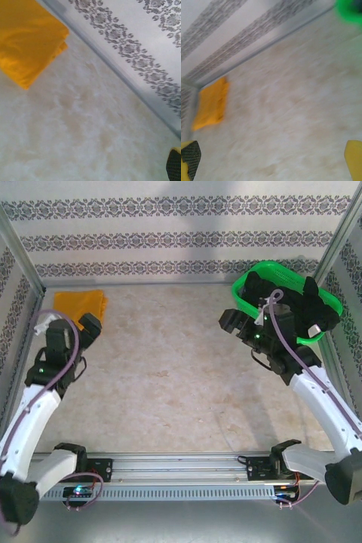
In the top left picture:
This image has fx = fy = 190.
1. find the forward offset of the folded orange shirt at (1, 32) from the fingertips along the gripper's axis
29.3 centimetres
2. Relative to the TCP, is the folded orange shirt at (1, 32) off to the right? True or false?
false
